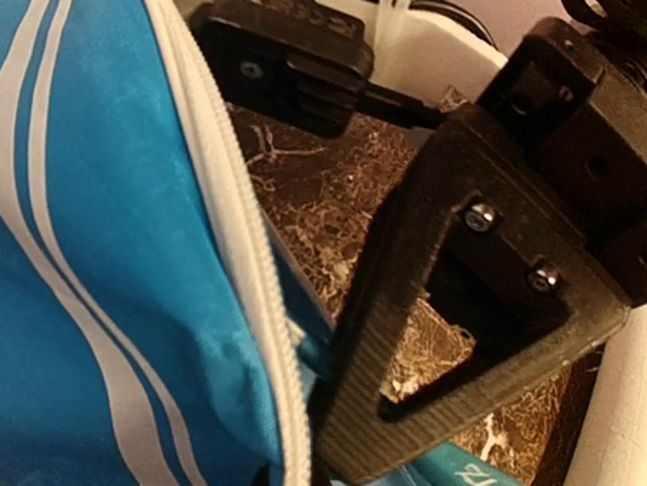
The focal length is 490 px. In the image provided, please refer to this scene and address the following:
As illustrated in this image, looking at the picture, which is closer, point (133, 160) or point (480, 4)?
point (133, 160)

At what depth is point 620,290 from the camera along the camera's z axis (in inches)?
4.05

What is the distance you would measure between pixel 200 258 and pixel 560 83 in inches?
3.51

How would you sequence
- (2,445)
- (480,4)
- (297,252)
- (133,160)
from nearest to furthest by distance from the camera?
1. (133,160)
2. (2,445)
3. (297,252)
4. (480,4)

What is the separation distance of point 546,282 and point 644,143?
39mm

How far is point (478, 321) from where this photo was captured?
13.3cm

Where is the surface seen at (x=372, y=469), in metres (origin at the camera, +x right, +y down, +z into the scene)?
(0.010, 0.045, 0.091)

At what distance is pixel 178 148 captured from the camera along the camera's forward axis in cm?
8.2

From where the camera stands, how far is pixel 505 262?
0.108 m

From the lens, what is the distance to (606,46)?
143 millimetres

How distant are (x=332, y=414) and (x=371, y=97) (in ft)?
0.297

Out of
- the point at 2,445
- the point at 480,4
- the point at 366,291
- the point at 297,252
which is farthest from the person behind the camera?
the point at 480,4

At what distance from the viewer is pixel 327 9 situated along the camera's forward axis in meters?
0.130

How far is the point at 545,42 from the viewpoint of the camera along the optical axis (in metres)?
0.097

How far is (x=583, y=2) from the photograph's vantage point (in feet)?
0.460

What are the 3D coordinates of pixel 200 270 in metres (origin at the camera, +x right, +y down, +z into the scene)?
(-0.021, 0.005, 0.081)

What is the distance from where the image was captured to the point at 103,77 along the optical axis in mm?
83

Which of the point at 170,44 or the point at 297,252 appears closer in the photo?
the point at 170,44

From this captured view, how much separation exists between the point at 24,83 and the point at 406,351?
0.250 meters

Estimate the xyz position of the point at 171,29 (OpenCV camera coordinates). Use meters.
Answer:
(-0.028, -0.041, 0.084)

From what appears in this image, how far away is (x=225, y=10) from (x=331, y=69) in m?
0.034

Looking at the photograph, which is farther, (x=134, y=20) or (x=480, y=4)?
(x=480, y=4)

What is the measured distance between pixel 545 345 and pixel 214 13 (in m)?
0.119
